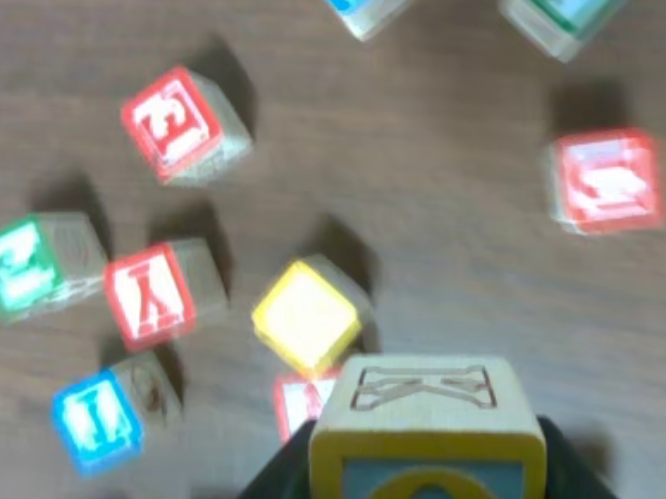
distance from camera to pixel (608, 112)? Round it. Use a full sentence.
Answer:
Relative to the camera, pixel (608, 112) sits at a depth of 21 cm.
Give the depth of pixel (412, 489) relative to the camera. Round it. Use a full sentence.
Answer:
From the lens, pixel (412, 489) is about 7 cm away.
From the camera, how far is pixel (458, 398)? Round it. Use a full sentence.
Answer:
From where the picture was taken, pixel (458, 398) is about 8 cm away.
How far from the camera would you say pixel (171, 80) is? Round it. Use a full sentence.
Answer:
In this image, the depth of pixel (171, 80) is roughly 21 cm.
